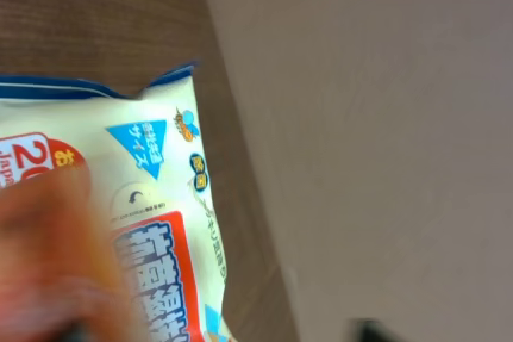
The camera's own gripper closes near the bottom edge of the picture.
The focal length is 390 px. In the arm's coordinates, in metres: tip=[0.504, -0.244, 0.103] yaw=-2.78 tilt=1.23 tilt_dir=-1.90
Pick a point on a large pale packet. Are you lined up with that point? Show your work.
Large pale packet: pixel (7, 126)
Where the gripper would land if lowered straight down: (26, 336)
Offset right in the picture ≈ -0.019 m
Offset up in the picture ≈ 0.072 m
Picture right, in the arm's axes = (cos(yaw), sin(yaw)) = (cos(-2.78), sin(-2.78)) = (-0.935, -0.354)
Picture up, in the arm's axes = (-sin(yaw), cos(yaw)) = (0.354, -0.935)
Move = offset right · picture right + offset up · picture up = -0.019 · (-0.935, -0.354) + 0.072 · (0.354, -0.935) = (0.043, -0.061) m
Goal = tip + move = (0.504, -0.244) + (0.043, -0.061) = (0.547, -0.305) m
Distance to move = √(0.043² + (-0.061)²) = 0.075 m
Lined up (within 0.02 m)? 0.075 ≥ 0.02, so no
